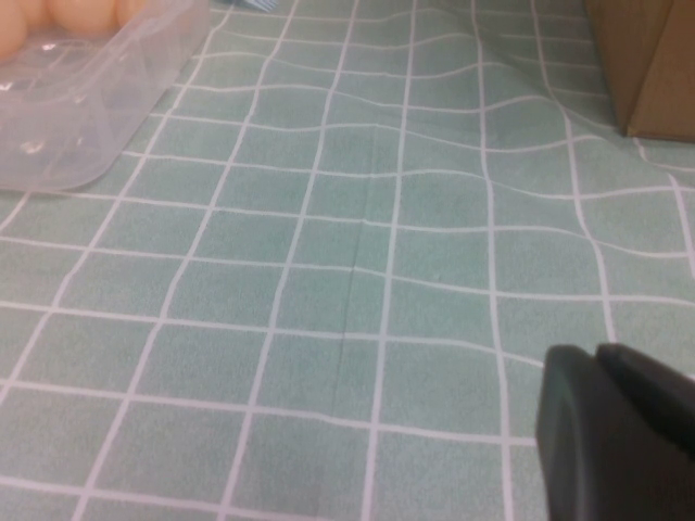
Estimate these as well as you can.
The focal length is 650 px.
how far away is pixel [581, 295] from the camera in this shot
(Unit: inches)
roughly 11.2 inches
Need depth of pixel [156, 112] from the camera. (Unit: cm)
roughly 39.8 centimeters
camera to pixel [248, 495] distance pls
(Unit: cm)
roughly 22.0 centimeters
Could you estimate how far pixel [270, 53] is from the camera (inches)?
roughly 17.7 inches
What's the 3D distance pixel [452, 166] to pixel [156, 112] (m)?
roughly 0.181 meters
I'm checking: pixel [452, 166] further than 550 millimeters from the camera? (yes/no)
no
